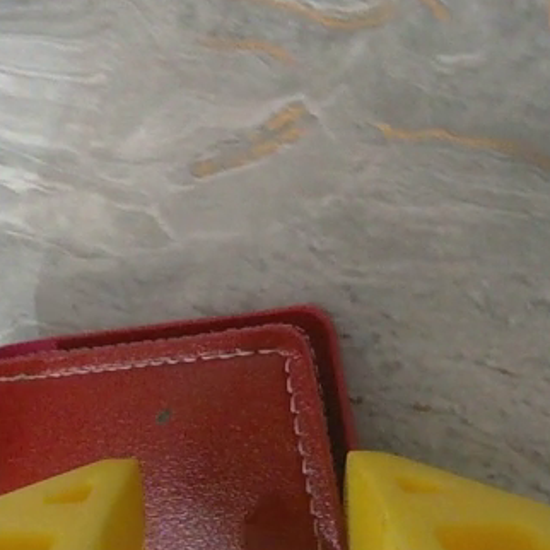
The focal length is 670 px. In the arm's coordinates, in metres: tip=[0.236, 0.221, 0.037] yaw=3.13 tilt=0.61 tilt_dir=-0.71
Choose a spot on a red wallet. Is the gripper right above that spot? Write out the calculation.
Red wallet: pixel (228, 405)
Going straight down, the gripper lands at: (275, 460)
Offset right in the image ≈ -0.007 m
Offset up in the image ≈ 0.008 m
Image right, in the arm's axes = (cos(yaw), sin(yaw)) = (cos(3.13), sin(3.13)) = (-1.000, 0.012)
Image up, in the arm's axes = (-sin(yaw), cos(yaw)) = (-0.012, -1.000)
Move = offset right × image right + offset up × image up = -0.007 × (-1.000, 0.012) + 0.008 × (-0.012, -1.000) = (0.007, -0.008) m
Goal = tip + move = (0.236, 0.221) + (0.007, -0.008) = (0.243, 0.213) m
Length of the move = √(0.007² + (-0.008)²) = 0.011 m
Lined up (within 0.02 m)? 0.011 < 0.02, so yes
